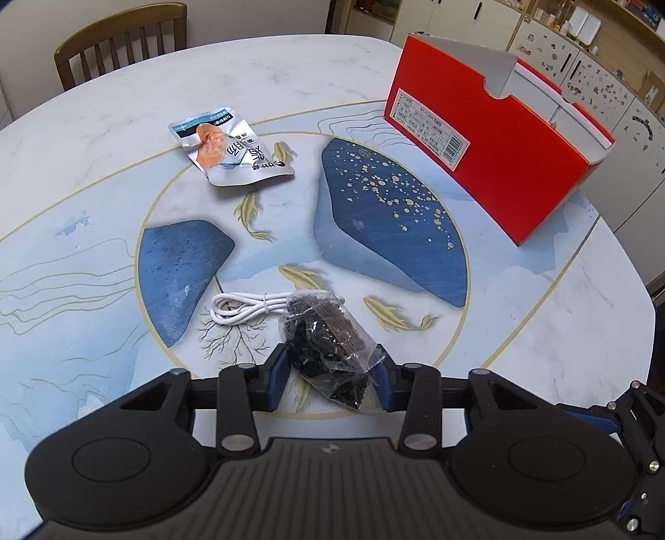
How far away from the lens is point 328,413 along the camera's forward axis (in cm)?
15.6

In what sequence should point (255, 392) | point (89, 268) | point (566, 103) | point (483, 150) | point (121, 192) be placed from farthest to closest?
1. point (566, 103)
2. point (483, 150)
3. point (121, 192)
4. point (89, 268)
5. point (255, 392)

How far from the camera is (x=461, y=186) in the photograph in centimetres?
27.6

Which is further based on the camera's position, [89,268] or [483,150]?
[483,150]

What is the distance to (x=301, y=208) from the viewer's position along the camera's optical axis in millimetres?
226

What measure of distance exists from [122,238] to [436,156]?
0.291m

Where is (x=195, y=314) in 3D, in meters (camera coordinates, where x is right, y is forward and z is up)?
(-0.079, 0.172, -0.023)

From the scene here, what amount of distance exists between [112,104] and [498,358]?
0.487m

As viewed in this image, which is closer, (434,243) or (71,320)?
(71,320)

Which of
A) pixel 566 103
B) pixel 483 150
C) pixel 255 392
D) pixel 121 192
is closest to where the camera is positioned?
pixel 255 392

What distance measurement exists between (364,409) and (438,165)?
243mm

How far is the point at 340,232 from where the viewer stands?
0.220 m

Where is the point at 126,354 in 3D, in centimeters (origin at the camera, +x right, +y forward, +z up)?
(-11.9, 15.0, -4.6)

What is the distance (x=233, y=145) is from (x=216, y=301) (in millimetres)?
132

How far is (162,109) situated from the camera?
27.6 centimetres

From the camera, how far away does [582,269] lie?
0.256 m

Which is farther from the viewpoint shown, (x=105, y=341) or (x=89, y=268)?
(x=89, y=268)

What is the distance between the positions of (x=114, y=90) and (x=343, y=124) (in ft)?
1.078

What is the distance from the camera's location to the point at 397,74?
0.872 feet

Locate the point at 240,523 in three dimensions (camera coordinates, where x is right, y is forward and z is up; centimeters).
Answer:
(-1.4, 3.7, -4.0)

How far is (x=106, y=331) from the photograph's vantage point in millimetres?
154

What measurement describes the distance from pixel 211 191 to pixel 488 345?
23.3 cm

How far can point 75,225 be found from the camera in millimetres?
186
